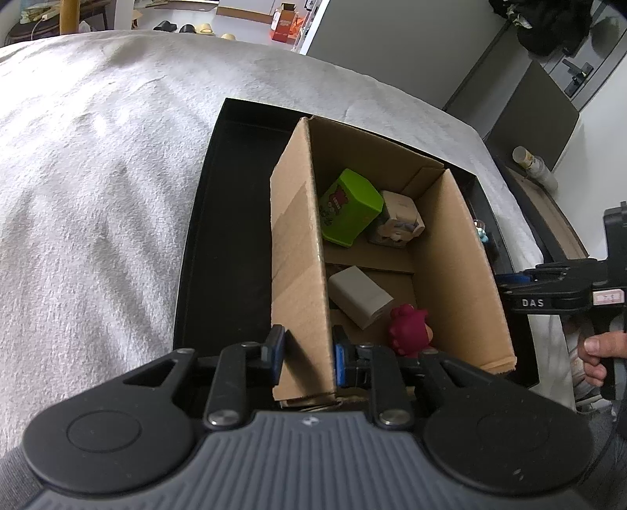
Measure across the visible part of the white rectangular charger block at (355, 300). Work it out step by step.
Real size ≈ 3.6 cm
Opposite edges: (344, 313), (374, 282)
Apparent size = sqrt((374 - 344)^2 + (313 - 282)^2) = 43 px
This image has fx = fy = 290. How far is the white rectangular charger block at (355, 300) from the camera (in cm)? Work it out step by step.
Distance = focal length * real size / apparent size = 290 * 3.6 / 43 = 24.3 cm
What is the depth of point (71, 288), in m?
0.178
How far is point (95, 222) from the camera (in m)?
0.209
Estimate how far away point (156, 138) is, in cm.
28.4
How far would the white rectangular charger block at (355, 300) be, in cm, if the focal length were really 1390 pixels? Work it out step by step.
Distance = focal length * real size / apparent size = 1390 * 3.6 / 43 = 116.4 cm
